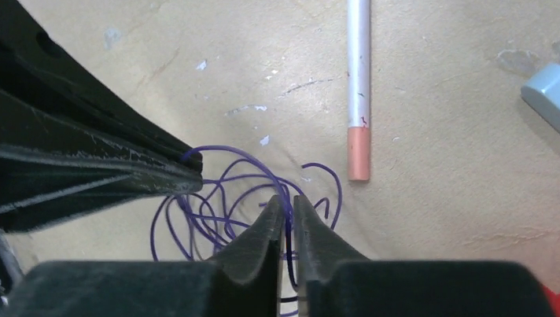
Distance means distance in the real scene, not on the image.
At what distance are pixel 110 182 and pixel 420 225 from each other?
0.527 ft

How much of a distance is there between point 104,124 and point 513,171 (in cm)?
19.8

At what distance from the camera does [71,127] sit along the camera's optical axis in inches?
4.49

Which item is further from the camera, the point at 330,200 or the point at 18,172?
the point at 330,200

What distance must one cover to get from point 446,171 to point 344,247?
0.130m

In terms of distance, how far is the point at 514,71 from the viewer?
0.595ft

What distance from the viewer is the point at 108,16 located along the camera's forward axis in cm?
27.0

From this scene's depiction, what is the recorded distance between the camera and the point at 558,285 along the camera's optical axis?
0.169 m

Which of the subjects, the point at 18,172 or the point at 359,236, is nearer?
the point at 18,172

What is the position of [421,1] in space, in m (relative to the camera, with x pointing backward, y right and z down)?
(-0.198, 0.083, -0.092)

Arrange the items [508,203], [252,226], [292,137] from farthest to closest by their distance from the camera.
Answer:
[292,137] > [508,203] > [252,226]

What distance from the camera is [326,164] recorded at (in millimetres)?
211

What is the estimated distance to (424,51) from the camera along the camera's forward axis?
196mm

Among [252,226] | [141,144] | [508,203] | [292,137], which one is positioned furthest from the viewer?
[292,137]

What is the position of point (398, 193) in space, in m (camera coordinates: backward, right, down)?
(-0.197, 0.069, 0.020)

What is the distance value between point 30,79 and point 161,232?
158mm

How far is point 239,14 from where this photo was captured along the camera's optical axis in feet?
0.769

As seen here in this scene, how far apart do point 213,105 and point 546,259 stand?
0.216 m

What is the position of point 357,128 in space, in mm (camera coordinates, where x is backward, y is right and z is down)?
(-195, 44, -17)

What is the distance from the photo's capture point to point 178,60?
0.248 m

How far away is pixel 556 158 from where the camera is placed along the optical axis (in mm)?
173

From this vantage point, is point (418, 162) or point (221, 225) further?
point (221, 225)
